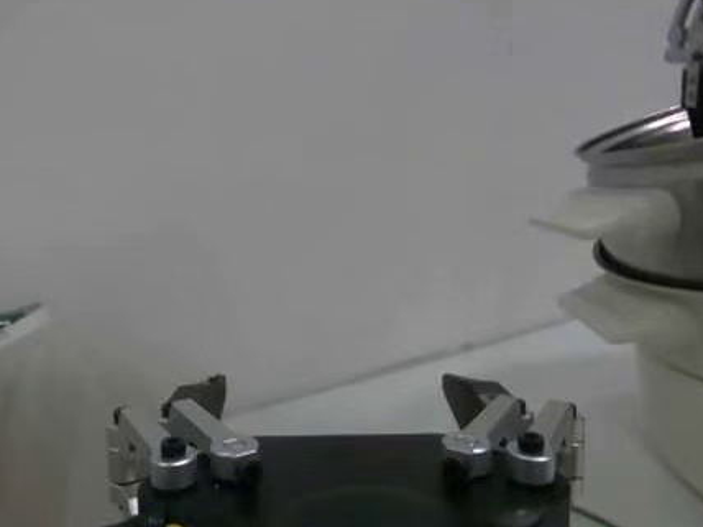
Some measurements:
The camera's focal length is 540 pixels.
<question>how far is the spot at column 104, row 248 from the spot at column 288, row 107 in real life
(A) 44.8 centimeters
(B) 28.8 centimeters</question>
<answer>B</answer>
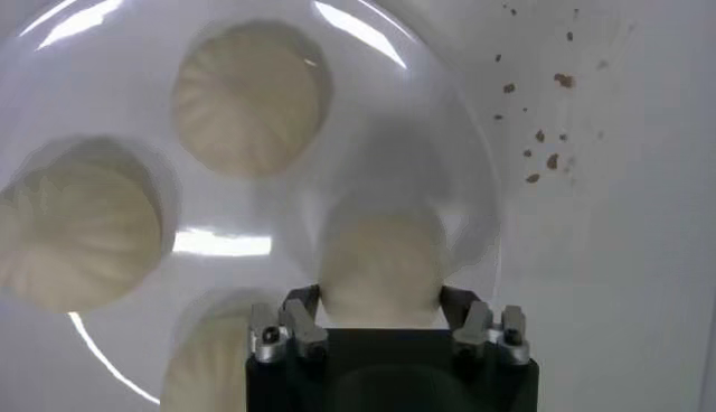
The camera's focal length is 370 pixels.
<question>how far is the spot at column 95, row 74 from the spot at column 605, row 228 in real life
(A) 34.9 centimeters
(B) 16.7 centimeters
(C) 152.2 centimeters
(D) 72.9 centimeters</question>
<answer>A</answer>
